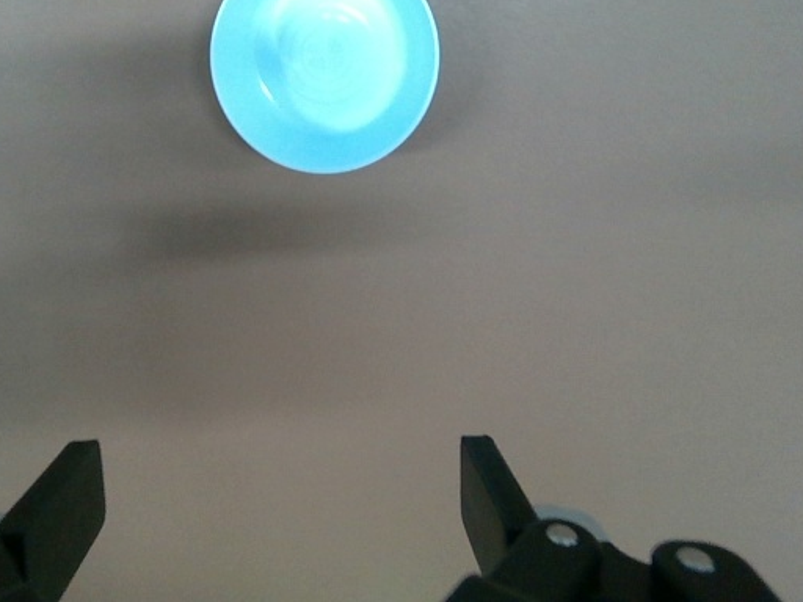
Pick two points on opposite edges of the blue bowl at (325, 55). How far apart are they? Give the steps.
Real size ≈ 12.5 cm
Edge pixels: (221, 107), (427, 4)
Size in pixels = √((427 − 221)² + (107 − 4)²) = 230 px
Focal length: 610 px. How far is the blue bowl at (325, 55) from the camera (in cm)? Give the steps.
Depth = focal length × real size ÷ size in pixels = 610 × 12.5 ÷ 230 = 33.2 cm
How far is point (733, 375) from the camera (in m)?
0.418
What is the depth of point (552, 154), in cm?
37.3
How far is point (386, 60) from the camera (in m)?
0.357
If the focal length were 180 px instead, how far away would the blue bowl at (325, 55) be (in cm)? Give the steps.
Depth = focal length × real size ÷ size in pixels = 180 × 12.5 ÷ 230 = 9.8 cm
